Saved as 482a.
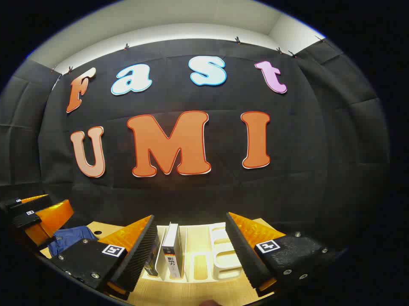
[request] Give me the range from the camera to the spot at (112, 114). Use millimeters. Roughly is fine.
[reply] approx. 562 millimetres
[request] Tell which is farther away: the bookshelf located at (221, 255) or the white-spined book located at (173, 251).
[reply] the bookshelf
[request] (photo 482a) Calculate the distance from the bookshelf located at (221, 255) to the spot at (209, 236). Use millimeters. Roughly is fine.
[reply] approx. 104 millimetres
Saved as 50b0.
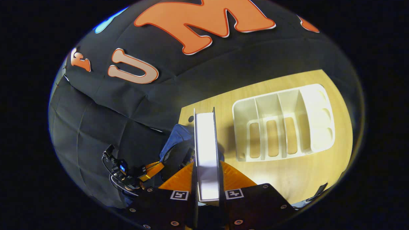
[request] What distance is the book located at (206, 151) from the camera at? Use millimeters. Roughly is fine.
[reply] approx. 156 millimetres
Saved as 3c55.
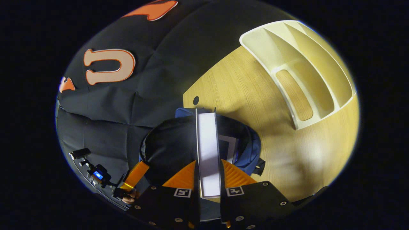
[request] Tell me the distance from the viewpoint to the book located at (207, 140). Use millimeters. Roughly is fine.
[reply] approx. 164 millimetres
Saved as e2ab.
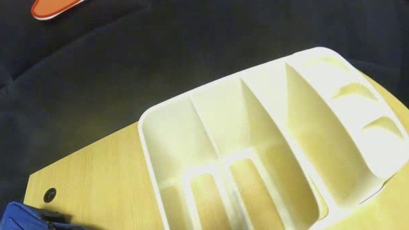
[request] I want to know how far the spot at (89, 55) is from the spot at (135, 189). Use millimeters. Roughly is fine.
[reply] approx. 338 millimetres
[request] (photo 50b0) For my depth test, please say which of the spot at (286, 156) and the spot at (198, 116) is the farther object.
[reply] the spot at (286, 156)
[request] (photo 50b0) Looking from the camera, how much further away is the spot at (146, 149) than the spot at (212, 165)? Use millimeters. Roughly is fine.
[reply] approx. 863 millimetres
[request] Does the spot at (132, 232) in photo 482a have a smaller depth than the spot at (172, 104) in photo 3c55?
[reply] yes
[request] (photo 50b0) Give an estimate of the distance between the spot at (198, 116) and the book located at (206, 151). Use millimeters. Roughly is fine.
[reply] approx. 66 millimetres
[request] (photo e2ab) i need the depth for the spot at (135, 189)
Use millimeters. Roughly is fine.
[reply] approx. 429 millimetres
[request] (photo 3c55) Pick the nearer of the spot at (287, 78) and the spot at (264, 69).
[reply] the spot at (287, 78)
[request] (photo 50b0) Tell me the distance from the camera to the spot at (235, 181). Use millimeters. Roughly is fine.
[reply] approx. 85 millimetres
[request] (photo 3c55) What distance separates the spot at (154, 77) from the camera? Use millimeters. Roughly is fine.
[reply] approx. 452 millimetres
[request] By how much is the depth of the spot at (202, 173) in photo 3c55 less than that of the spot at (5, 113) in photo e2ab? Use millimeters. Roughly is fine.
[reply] 237 millimetres
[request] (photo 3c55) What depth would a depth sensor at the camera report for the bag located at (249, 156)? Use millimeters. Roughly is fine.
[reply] approx. 267 millimetres
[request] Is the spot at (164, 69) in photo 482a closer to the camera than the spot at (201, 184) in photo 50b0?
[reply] no
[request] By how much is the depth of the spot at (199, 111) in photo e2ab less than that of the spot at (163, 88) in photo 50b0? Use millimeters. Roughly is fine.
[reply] 261 millimetres
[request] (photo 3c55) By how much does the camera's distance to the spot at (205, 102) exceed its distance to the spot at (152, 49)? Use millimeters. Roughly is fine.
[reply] approx. 250 millimetres
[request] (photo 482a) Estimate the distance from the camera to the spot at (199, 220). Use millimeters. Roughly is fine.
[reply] approx. 644 millimetres
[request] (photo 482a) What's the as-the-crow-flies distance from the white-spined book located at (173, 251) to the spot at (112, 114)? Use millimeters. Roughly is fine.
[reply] approx. 706 millimetres
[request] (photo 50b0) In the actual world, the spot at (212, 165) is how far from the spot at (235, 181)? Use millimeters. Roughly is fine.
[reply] approx. 64 millimetres
